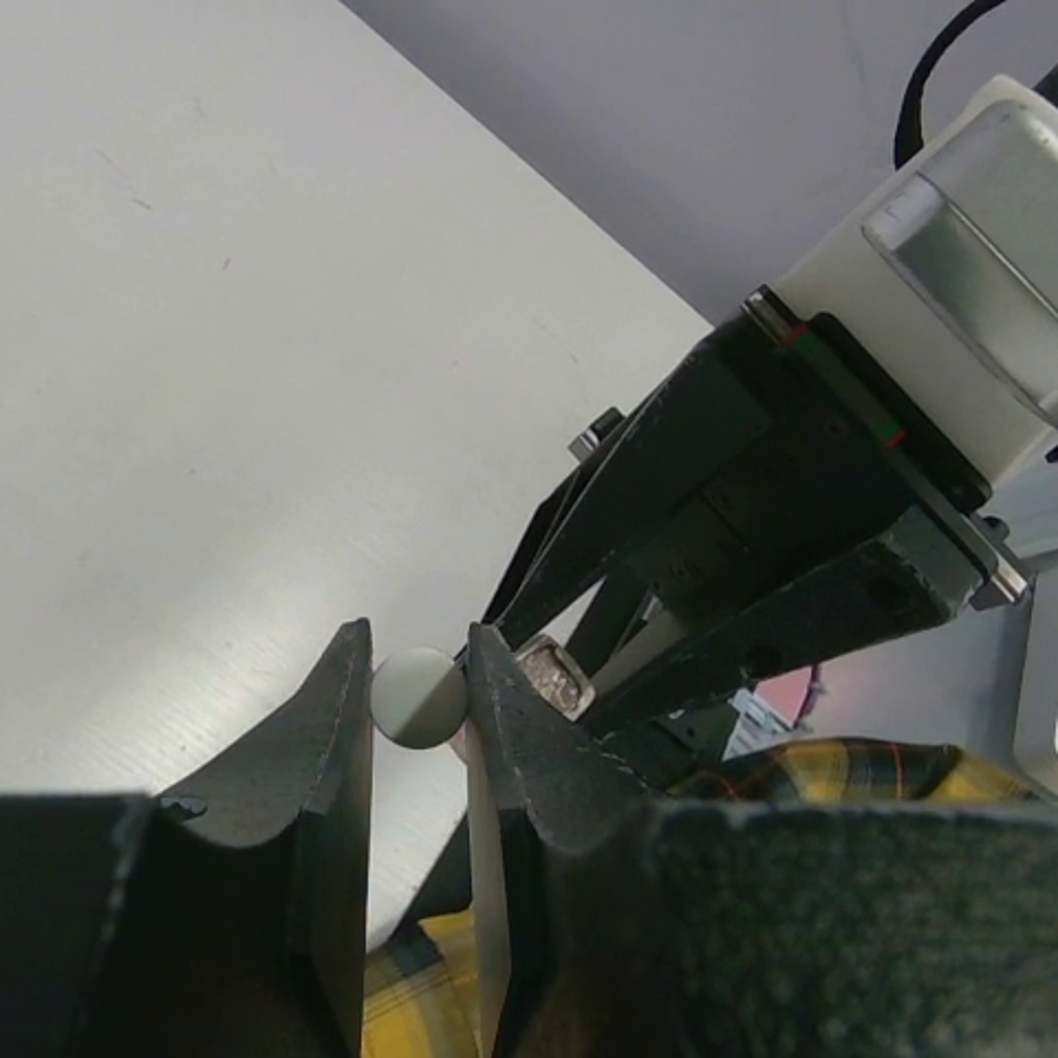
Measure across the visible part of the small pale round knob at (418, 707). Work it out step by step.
Actual span ≈ 1.4 cm
Edge pixels: (418, 649), (418, 748)
Span in pixels = 748 - 649 = 99 px
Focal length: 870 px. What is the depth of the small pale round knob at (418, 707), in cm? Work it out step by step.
Distance from the camera = focal length · actual span / span in pixels = 870 · 1.4 / 99 = 12.3 cm
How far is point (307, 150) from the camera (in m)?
0.65
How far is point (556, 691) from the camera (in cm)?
20.6
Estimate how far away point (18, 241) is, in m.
0.54
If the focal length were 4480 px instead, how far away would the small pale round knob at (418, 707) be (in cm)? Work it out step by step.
Distance from the camera = focal length · actual span / span in pixels = 4480 · 1.4 / 99 = 63.4 cm
